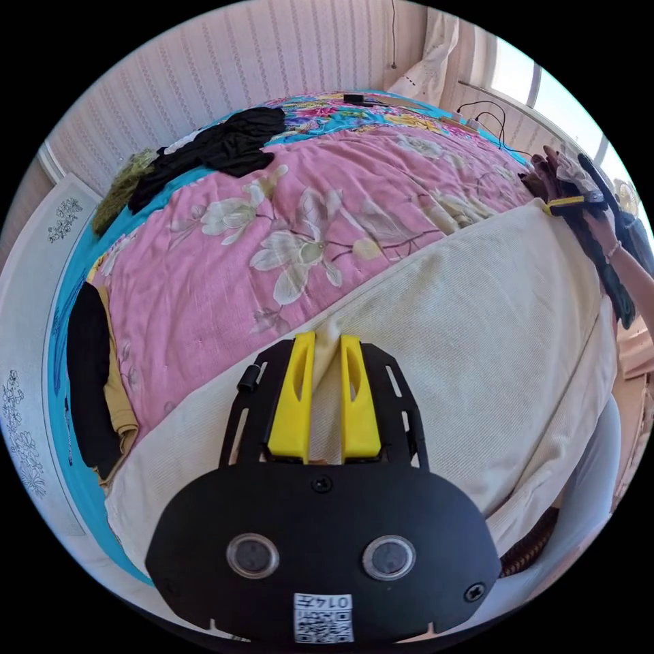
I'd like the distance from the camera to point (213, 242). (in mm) 183 mm.
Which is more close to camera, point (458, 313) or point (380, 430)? Point (380, 430).
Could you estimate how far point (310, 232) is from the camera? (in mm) 186 mm.
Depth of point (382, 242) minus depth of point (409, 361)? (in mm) 42 mm.
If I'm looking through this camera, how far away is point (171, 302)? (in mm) 162 mm.
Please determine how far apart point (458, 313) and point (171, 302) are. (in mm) 283 mm.
